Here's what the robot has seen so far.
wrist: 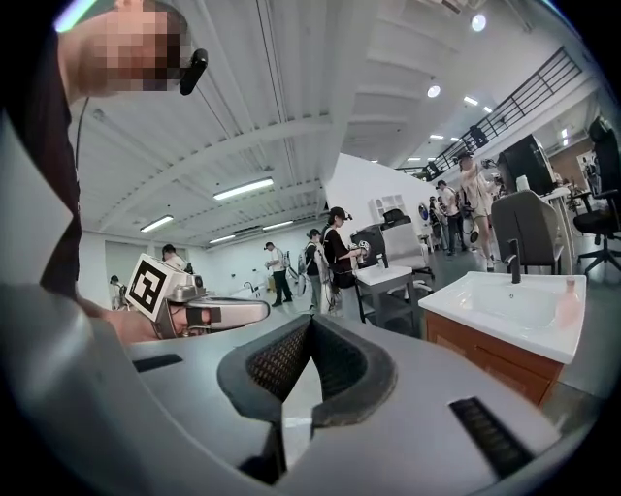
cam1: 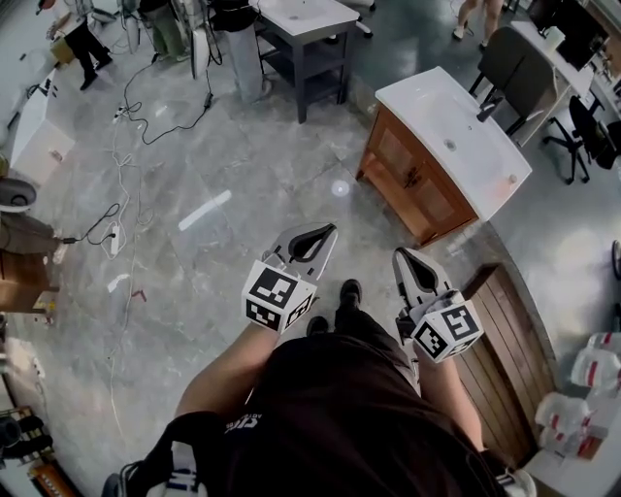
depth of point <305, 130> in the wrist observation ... 5 feet
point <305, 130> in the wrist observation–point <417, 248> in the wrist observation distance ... 7 feet
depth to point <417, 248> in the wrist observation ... 5 feet
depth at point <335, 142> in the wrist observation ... 7 feet
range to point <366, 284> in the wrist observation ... 4 feet
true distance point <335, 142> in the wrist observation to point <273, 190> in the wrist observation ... 7 feet
